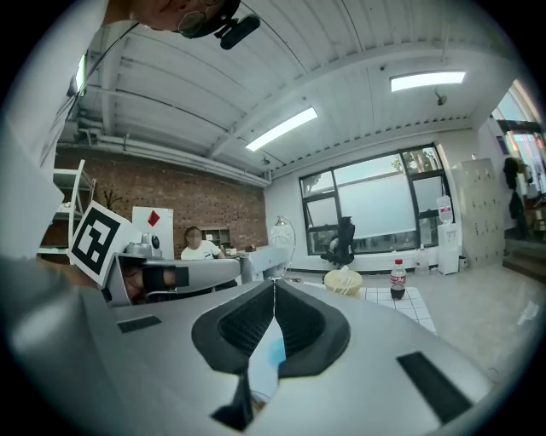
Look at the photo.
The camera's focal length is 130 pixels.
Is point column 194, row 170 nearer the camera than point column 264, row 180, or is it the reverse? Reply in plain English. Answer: Point column 194, row 170 is the nearer one.
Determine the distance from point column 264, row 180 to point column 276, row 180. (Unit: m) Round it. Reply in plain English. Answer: 0.5 m
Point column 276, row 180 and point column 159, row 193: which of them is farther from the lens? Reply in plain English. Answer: Point column 276, row 180 sits farther back.
